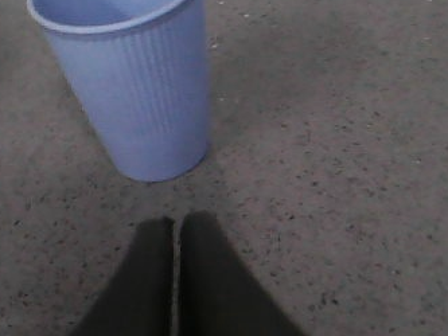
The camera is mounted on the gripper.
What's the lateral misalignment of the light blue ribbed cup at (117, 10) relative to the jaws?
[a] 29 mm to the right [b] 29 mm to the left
b
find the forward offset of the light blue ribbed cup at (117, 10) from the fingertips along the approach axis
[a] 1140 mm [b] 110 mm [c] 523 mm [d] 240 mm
d
